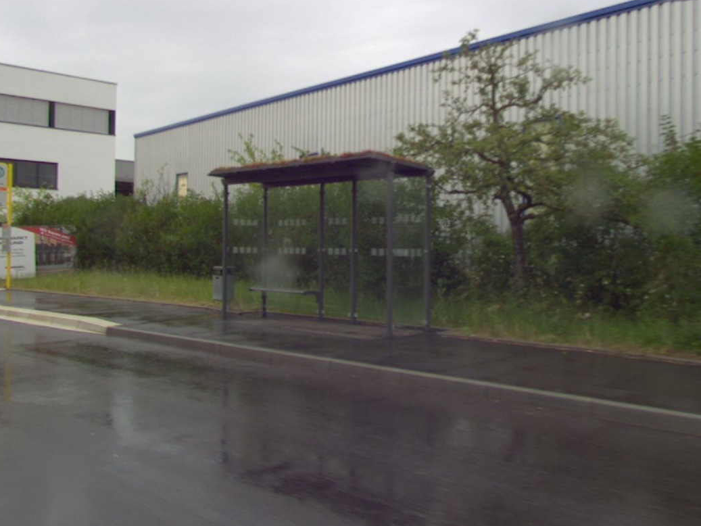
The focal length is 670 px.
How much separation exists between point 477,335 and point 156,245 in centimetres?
1301

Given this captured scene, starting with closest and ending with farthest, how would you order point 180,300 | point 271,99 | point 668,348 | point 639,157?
point 668,348 → point 639,157 → point 180,300 → point 271,99

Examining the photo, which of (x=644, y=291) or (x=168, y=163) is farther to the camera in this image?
(x=168, y=163)

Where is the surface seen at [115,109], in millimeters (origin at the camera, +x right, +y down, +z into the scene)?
(-15496, -9832, 43846)

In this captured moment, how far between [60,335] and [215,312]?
2798 millimetres

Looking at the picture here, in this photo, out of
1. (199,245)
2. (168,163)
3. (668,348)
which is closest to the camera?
(668,348)

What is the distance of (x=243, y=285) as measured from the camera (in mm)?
14707

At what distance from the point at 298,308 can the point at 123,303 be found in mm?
4852

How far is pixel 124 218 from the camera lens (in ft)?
73.6

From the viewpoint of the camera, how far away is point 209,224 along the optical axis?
17173mm

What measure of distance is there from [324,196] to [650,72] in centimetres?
665

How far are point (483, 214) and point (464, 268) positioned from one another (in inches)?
132

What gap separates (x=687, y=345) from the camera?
789cm

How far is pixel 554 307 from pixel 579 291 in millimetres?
1241

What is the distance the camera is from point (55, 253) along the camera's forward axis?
76.9 feet

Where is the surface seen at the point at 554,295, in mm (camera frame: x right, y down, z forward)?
(3352, 509, 11168)

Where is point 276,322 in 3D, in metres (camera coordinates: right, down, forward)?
(-1.26, 0.99, 11.59)

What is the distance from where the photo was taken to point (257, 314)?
13022 millimetres

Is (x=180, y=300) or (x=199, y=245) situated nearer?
(x=180, y=300)

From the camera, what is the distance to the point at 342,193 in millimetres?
13214

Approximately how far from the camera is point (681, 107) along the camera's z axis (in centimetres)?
1236

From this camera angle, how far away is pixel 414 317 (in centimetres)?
1123

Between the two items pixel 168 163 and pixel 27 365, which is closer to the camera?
pixel 27 365
